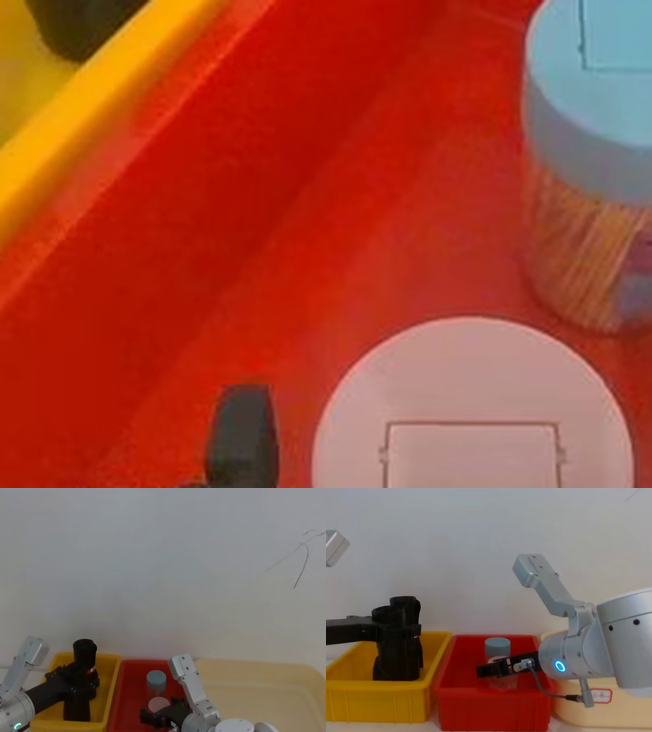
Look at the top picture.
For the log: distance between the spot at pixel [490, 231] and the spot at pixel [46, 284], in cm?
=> 11.9
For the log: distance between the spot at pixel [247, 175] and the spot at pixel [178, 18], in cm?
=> 4.3
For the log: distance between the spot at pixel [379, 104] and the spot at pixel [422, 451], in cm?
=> 15.5
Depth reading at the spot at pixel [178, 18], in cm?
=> 22.8
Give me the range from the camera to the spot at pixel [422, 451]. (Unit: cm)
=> 15.7
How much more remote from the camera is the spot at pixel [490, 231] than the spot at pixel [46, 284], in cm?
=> 6.5
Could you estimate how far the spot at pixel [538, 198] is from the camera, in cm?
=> 21.4
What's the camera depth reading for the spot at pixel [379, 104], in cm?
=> 29.4
